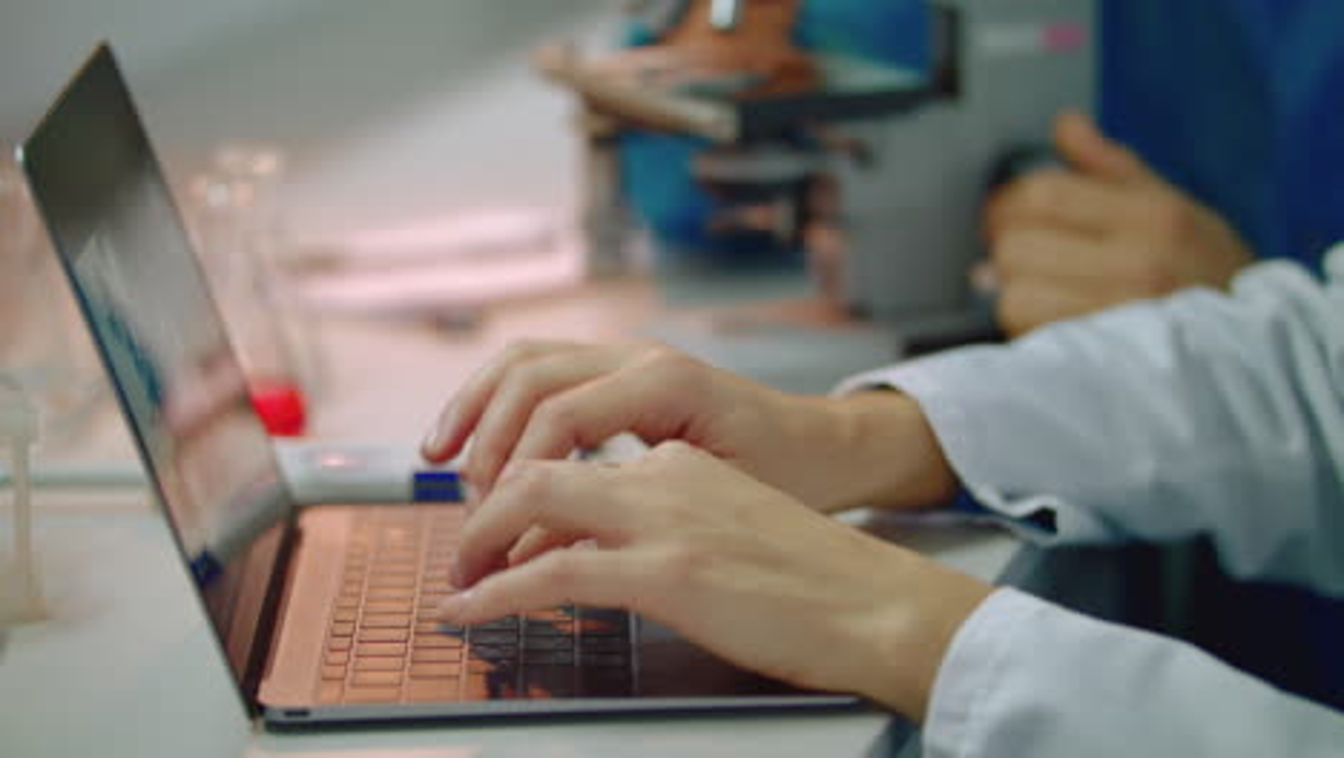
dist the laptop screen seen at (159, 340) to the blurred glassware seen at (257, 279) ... 38.4 cm
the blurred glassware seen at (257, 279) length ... 15.7 cm
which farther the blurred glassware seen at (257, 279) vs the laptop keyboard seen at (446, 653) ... the blurred glassware
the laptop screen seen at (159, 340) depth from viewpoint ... 66.6 cm
